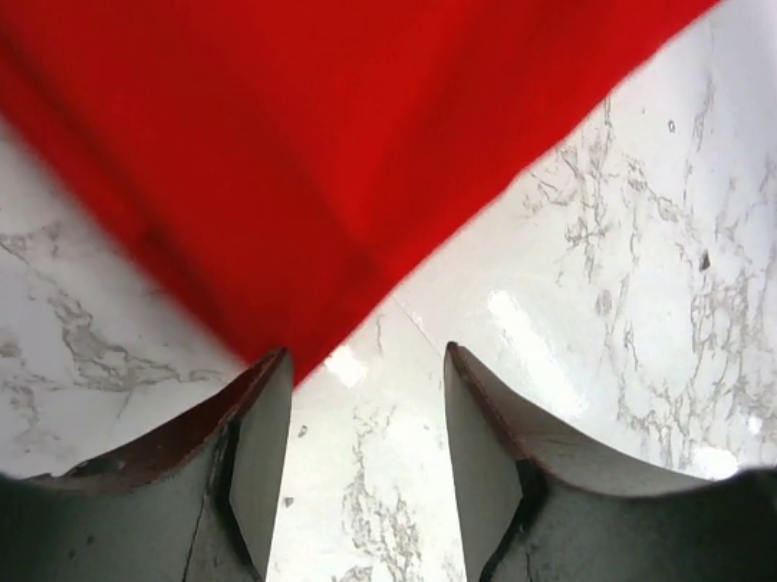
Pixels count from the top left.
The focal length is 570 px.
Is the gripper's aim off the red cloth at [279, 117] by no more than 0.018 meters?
no
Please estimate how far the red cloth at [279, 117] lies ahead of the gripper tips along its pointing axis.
around 0.054 meters
